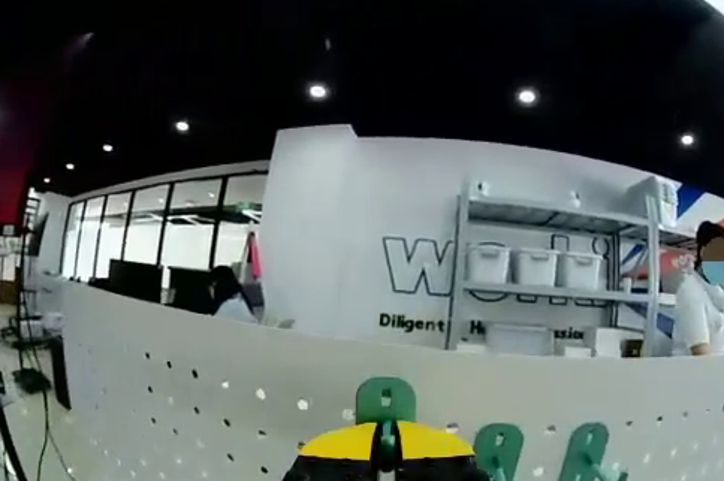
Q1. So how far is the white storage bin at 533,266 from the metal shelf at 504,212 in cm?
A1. 47.9

